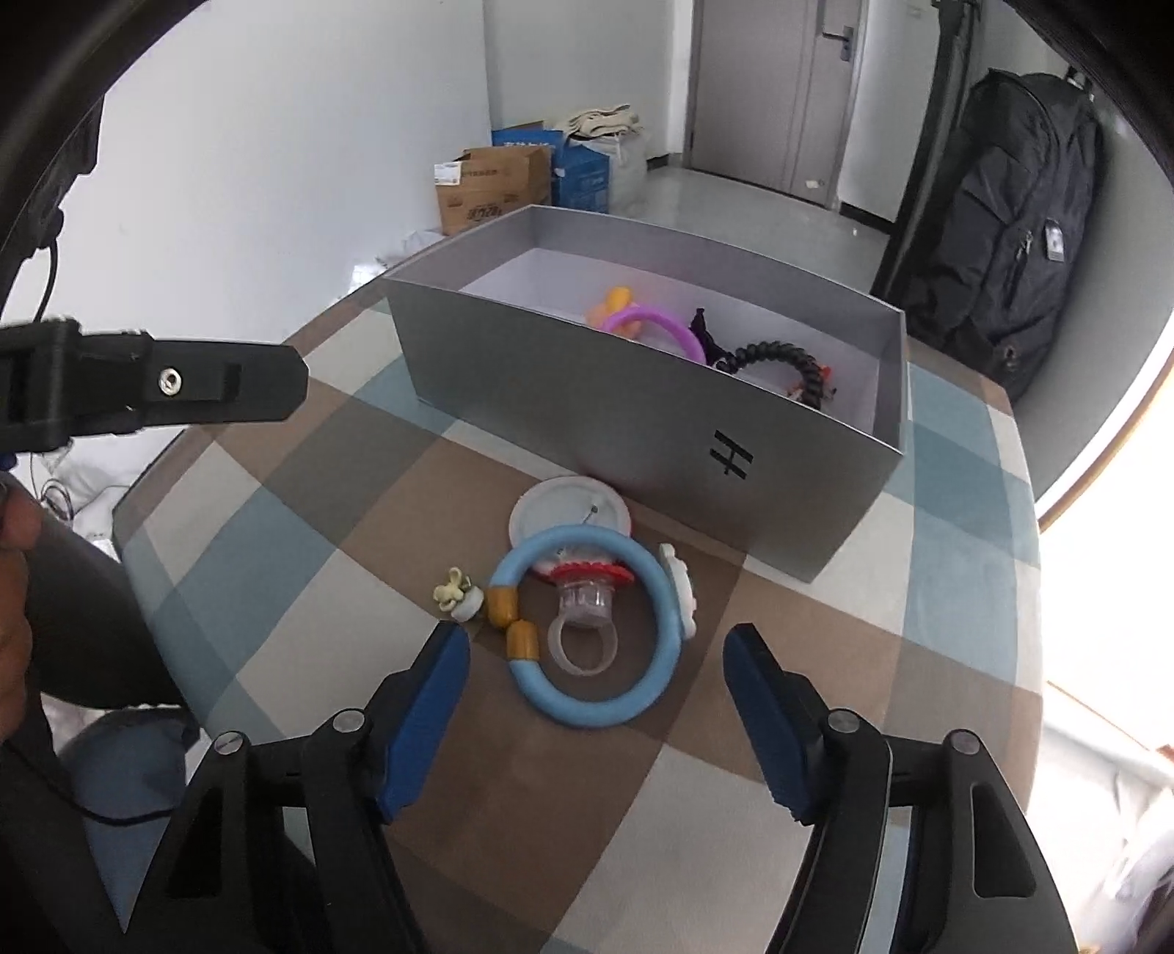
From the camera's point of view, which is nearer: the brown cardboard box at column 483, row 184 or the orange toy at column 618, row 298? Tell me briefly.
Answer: The orange toy is nearer.
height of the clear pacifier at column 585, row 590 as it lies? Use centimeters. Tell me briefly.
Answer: It stands 1.8 centimeters high.
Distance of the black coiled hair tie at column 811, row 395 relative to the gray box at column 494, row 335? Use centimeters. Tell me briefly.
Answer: 12.0 centimeters
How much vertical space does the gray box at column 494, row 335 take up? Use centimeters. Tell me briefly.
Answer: It's 6.2 centimeters tall.
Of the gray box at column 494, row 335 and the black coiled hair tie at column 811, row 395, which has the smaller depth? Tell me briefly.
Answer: The gray box, by the look of it.
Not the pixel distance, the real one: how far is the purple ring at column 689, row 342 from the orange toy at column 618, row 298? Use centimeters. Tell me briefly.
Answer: Around 3.9 centimeters.
